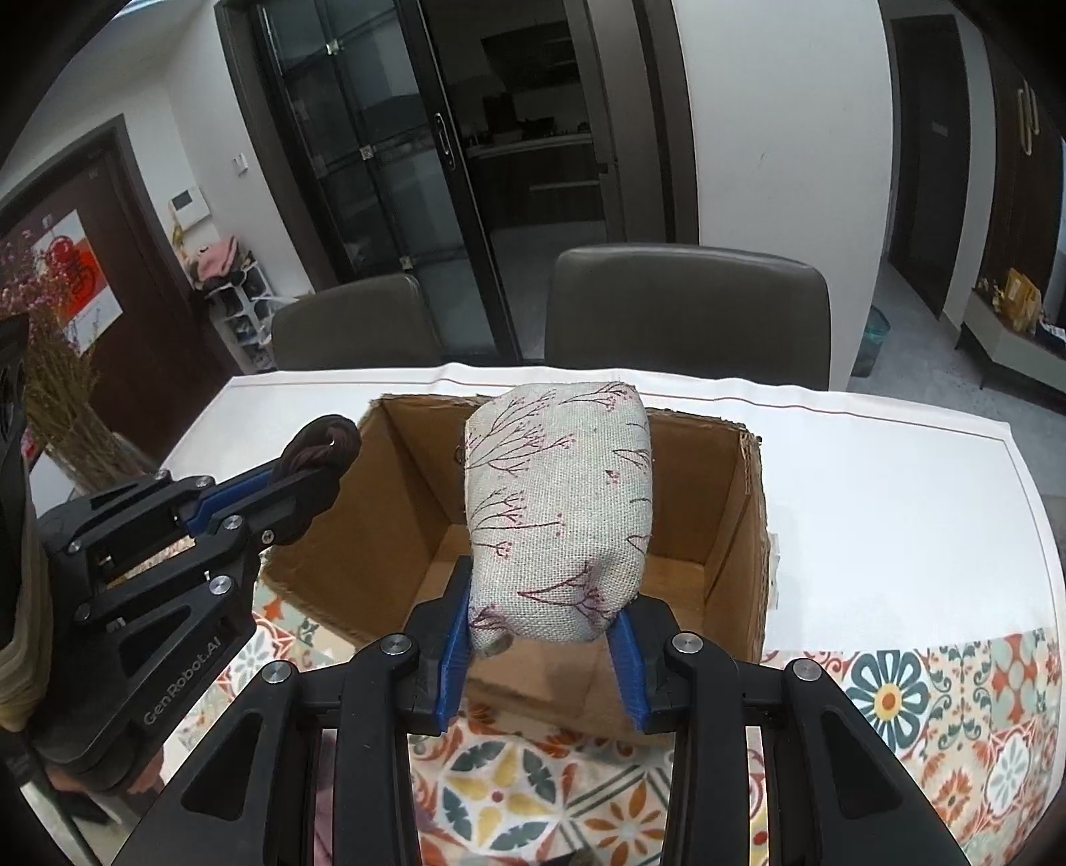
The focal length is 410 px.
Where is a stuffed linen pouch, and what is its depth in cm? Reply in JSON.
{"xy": [559, 506], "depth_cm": 10.4}
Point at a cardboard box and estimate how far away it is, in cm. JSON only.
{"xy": [733, 533], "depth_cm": 19.6}
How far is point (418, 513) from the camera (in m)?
0.312
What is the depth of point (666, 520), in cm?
26.1
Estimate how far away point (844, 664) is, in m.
0.210
